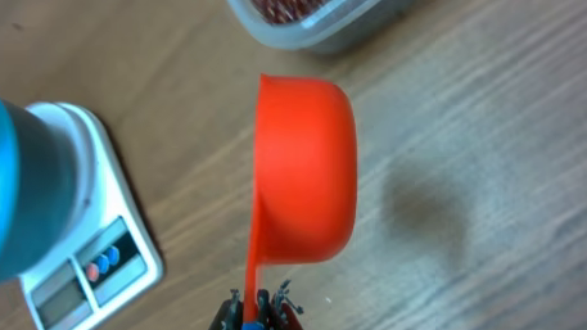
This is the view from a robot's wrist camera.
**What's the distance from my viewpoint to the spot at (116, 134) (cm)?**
That's 39.2cm.

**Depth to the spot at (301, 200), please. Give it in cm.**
9.6cm, roughly.

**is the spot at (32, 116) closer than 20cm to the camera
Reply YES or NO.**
NO.

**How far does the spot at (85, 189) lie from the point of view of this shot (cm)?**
The camera is 35.3cm from the spot at (85, 189).

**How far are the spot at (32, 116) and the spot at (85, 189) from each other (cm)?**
Straight line: 7.4cm.

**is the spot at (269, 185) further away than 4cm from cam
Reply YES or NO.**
YES.

